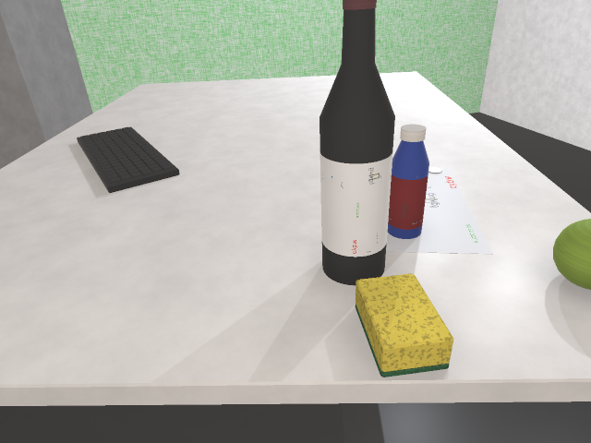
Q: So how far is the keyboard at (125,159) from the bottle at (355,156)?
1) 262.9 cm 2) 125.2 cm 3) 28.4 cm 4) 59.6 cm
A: 4
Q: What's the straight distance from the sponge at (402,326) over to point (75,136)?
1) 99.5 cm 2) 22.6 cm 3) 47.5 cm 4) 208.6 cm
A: 1
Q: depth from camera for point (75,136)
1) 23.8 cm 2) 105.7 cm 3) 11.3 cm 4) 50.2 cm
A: 2
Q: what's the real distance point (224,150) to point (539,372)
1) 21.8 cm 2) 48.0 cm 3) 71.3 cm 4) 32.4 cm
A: 3
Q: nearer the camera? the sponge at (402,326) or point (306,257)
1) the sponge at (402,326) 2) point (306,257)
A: 1
